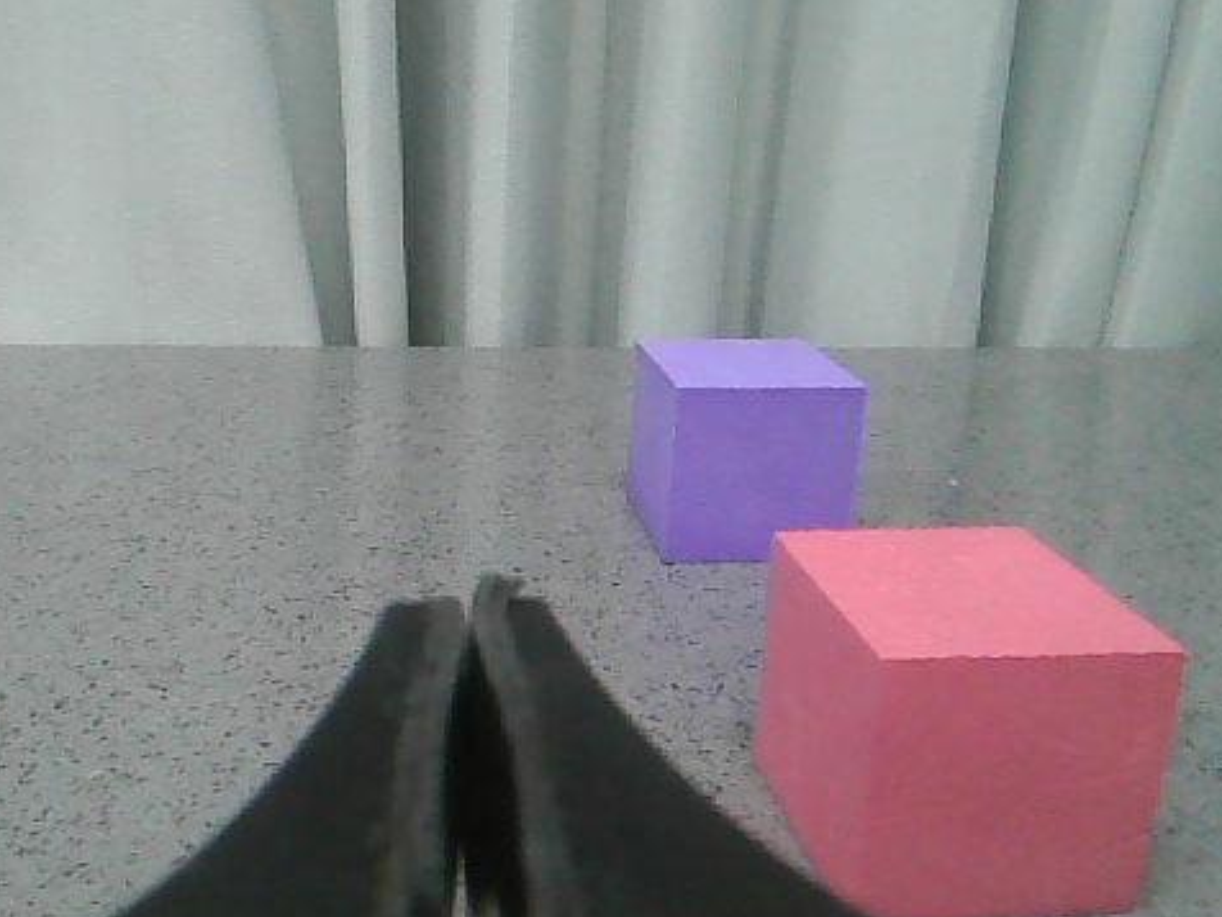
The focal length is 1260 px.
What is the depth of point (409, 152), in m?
0.659
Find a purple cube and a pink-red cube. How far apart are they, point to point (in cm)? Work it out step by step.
Purple cube: at (745, 443), depth ~ 39.8 cm
Pink-red cube: at (958, 715), depth ~ 23.6 cm
Gap in the image plane ~ 4.4 cm
Depth gap = 39.8 - 23.6 = 16.2 cm
Straight-line distance = sqrt(gap in the image plane**2 + depth gap**2) = sqrt(4.4**2 + 16.2**2) = 16.8 cm
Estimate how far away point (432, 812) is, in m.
0.081
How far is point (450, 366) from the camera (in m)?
0.632
